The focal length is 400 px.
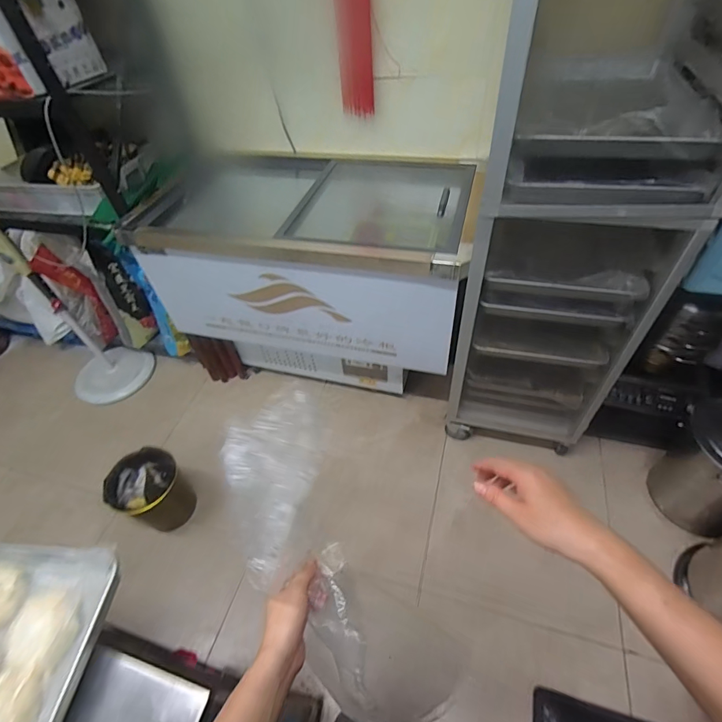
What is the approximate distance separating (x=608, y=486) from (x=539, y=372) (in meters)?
0.56

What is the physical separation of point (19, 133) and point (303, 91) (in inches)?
51.66

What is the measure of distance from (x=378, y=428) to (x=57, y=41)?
161.6 cm

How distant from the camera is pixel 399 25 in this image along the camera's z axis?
127.3cm

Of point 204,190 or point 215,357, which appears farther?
point 215,357

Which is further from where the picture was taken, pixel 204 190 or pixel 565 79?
pixel 204 190

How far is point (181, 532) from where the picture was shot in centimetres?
151.0

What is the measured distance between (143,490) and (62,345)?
1303 millimetres

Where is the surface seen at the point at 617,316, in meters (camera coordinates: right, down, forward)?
(0.688, -0.120, 1.066)

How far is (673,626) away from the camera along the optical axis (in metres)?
0.30

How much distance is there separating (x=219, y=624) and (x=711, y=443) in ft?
5.27

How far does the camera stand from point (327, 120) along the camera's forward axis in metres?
1.60

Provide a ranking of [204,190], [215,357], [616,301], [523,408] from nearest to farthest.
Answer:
1. [616,301]
2. [523,408]
3. [204,190]
4. [215,357]

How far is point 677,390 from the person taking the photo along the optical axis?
141.5 centimetres

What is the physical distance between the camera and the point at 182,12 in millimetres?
1615

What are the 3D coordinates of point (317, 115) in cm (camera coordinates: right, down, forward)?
(-17.3, -98.6, 159.9)

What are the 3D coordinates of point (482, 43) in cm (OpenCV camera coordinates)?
(37.7, -98.9, 123.9)

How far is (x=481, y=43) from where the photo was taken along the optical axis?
48.74 inches

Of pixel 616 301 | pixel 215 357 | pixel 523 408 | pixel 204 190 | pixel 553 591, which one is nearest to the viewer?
pixel 616 301

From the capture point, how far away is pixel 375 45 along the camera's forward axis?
52.03 inches

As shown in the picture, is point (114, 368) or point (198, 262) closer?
point (198, 262)

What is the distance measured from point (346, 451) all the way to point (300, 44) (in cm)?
154.3

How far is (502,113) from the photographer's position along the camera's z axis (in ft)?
2.48
